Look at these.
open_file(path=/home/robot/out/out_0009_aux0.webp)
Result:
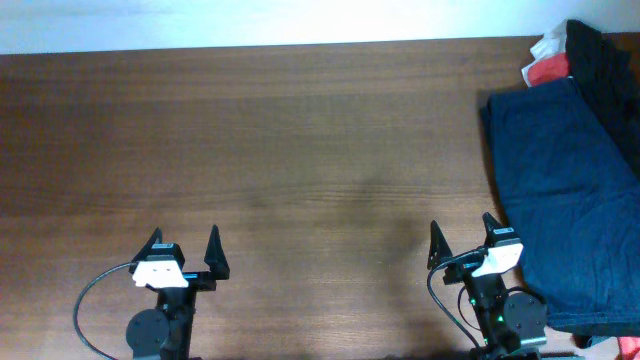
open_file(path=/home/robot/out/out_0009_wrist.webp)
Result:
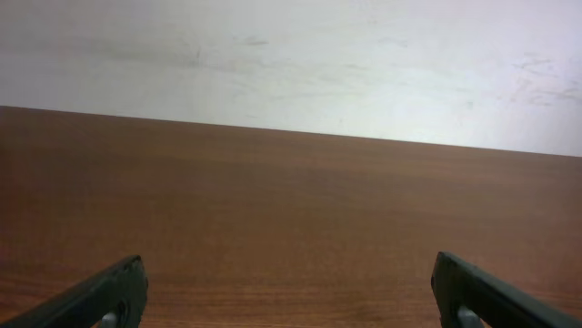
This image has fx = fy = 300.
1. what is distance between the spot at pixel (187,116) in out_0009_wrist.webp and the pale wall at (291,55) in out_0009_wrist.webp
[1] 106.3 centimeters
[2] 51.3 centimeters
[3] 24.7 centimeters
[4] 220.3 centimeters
3
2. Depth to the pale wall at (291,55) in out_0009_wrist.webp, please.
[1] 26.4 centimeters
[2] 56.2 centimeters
2
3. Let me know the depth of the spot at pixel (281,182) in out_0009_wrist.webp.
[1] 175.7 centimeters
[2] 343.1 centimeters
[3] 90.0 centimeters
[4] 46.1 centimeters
4
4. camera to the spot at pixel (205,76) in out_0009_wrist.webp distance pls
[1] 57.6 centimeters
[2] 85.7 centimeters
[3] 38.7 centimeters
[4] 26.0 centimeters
1
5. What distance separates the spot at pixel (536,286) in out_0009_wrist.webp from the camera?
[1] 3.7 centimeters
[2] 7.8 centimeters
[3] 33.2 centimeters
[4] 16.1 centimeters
3
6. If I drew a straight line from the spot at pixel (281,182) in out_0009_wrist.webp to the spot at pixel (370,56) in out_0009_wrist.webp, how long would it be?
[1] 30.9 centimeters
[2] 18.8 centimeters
1
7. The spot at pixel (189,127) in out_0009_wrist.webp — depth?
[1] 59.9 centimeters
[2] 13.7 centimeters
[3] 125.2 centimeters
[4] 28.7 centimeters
1
